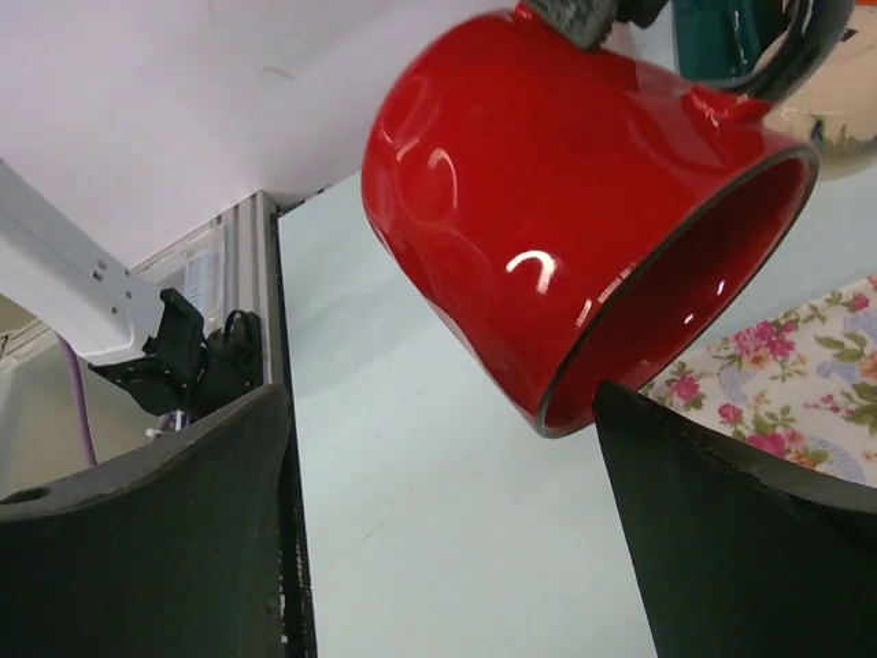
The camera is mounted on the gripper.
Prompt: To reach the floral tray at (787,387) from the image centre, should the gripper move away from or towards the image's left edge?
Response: away from

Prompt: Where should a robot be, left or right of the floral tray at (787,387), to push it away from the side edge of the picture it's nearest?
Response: right

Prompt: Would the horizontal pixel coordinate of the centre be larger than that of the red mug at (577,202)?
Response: no

